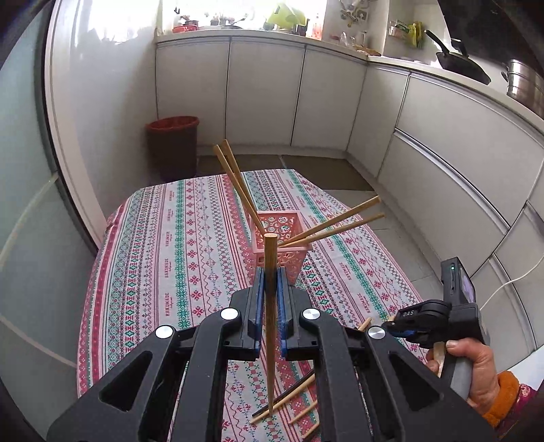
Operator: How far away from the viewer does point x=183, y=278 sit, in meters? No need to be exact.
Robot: Its depth is about 0.32 m.
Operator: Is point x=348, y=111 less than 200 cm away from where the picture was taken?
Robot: yes
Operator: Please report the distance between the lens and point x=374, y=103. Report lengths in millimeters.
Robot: Looks like 941 mm.
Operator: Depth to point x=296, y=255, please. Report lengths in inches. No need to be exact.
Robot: Roughly 11 in from the viewpoint.
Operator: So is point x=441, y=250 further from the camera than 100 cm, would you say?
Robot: no
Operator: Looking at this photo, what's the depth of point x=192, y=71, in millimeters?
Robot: The depth is 820 mm.
